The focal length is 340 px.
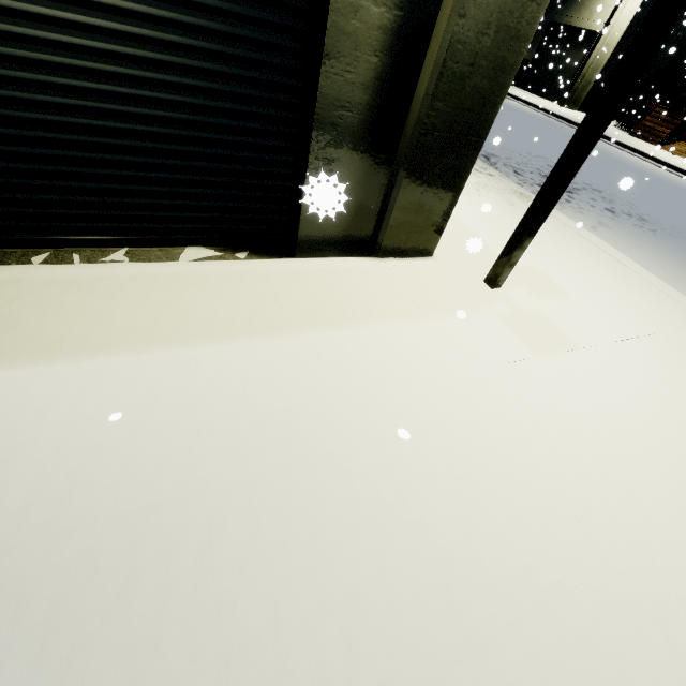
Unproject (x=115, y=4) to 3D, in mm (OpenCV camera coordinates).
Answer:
(-1681, -2496, 2531)

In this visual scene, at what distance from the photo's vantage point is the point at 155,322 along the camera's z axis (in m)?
2.97

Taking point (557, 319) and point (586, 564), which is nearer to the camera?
point (586, 564)

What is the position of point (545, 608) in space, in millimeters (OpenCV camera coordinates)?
(1233, 1619, 2094)

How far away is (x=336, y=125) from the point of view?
11.0 feet

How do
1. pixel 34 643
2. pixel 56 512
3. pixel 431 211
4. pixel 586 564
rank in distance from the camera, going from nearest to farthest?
pixel 34 643 < pixel 56 512 < pixel 586 564 < pixel 431 211

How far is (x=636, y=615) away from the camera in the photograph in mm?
2180

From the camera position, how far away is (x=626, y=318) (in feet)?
16.1

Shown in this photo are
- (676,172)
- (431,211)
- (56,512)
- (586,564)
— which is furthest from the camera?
(676,172)

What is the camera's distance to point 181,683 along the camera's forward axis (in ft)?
5.10

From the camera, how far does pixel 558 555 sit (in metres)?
2.33

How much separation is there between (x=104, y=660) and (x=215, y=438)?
1151 mm

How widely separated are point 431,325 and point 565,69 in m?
36.3

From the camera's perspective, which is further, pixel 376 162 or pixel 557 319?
pixel 557 319

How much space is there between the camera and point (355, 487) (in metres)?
2.36

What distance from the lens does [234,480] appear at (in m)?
2.21

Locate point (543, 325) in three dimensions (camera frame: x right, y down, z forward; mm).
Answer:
(2527, -222, 4312)

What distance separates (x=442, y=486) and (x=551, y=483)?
37.5 inches

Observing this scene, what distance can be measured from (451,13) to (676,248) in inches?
375

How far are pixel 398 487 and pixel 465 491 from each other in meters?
0.52

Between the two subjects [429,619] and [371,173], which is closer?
[429,619]

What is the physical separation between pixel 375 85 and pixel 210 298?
2559 millimetres

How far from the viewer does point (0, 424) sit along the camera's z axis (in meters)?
2.14
